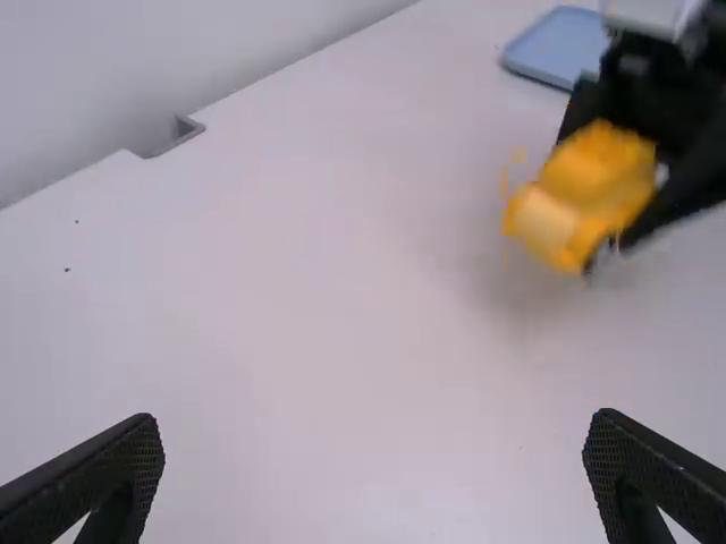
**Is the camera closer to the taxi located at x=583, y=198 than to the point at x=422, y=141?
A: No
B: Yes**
B

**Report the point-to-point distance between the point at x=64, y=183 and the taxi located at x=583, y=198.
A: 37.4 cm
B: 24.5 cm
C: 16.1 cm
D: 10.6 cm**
A

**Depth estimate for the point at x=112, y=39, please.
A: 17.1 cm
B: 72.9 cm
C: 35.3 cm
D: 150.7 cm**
C

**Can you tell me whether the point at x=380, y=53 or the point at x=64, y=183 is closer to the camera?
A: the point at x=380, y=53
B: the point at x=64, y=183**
B

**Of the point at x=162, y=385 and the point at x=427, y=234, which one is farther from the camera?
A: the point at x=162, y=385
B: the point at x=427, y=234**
B

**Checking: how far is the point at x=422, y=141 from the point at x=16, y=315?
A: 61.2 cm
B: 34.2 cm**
B

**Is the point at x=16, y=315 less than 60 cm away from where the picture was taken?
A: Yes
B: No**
A

